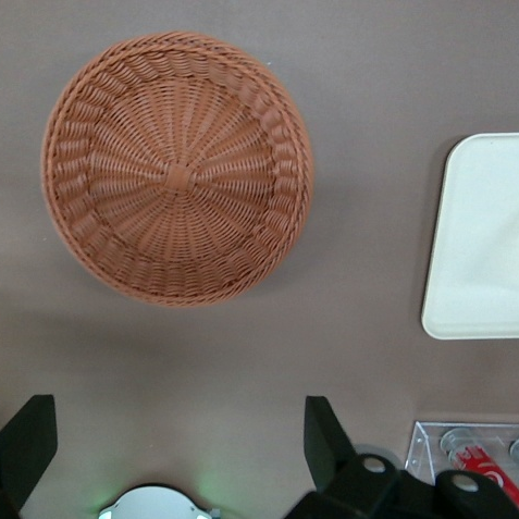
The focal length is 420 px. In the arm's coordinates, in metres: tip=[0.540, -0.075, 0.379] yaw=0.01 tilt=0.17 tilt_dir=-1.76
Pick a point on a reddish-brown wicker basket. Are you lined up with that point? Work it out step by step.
Reddish-brown wicker basket: pixel (180, 163)
Where the gripper would land: (213, 210)
Error right in the image ~ -0.038 m
Error up in the image ~ 0.055 m
Image right, in the arm's axes = (cos(yaw), sin(yaw)) = (cos(0.01), sin(0.01)) = (1.000, 0.010)
Image up, in the arm's axes = (-sin(yaw), cos(yaw)) = (-0.010, 1.000)
Move = error right * image right + error up * image up = -0.038 * (1.000, 0.010) + 0.055 * (-0.010, 1.000) = (-0.039, 0.055) m
Target = tip + move = (0.540, -0.075) + (-0.039, 0.055) = (0.501, -0.020) m
Length of the move = sqrt((-0.039)**2 + 0.055**2) = 0.067 m
Lined up (within 0.02 m)? 0.067 >= 0.02, so no
